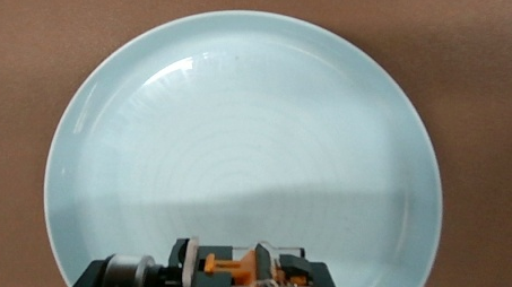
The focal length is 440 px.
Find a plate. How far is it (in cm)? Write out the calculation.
Location: (243, 129)
Edges: (56, 135), (438, 182)
Span in pixels = sqrt((438 - 56)**2 + (182 - 135)**2) = 385 px
True span ~ 17.8 cm
Depth = focal length * true span / span in pixels = 440 * 17.8 / 385 = 20.3 cm
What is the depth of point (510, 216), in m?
0.214
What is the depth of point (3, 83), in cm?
22.4
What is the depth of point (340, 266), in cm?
21.8
